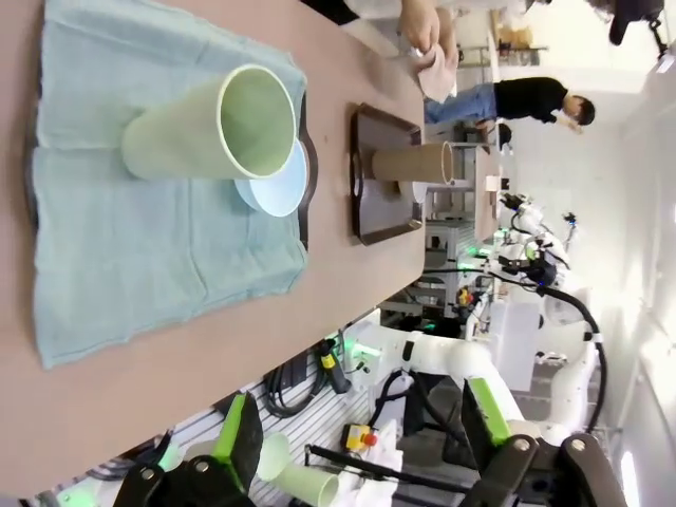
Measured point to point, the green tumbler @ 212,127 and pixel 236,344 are 0.34 metres apart.
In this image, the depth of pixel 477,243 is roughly 2.86 metres.
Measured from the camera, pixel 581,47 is 3.44 metres away.
